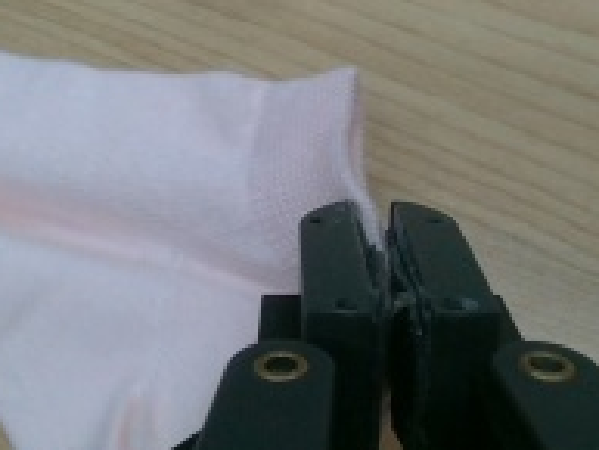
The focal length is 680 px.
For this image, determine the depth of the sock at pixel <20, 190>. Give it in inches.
around 5.5 inches

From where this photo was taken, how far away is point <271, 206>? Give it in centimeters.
around 11.9 centimeters

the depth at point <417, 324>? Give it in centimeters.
around 7.9 centimeters

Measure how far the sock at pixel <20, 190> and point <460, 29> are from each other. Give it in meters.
around 0.103 meters

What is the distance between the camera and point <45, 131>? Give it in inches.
around 5.7 inches

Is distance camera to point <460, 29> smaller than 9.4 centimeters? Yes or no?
no

